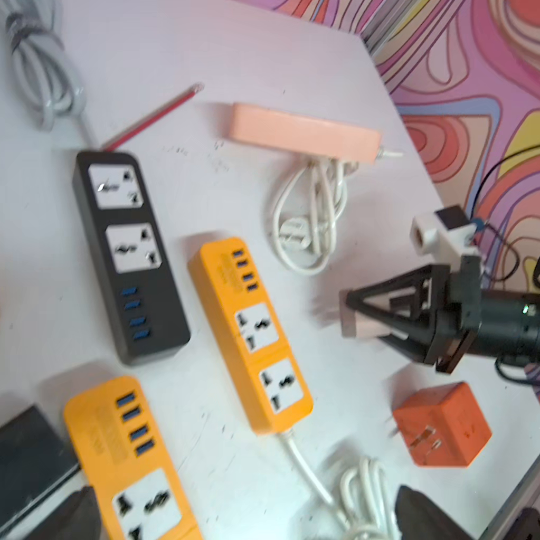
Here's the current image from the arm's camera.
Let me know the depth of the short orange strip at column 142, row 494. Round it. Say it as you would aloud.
Twenty-two centimetres
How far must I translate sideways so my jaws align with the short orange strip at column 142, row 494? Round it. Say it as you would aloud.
Left six centimetres
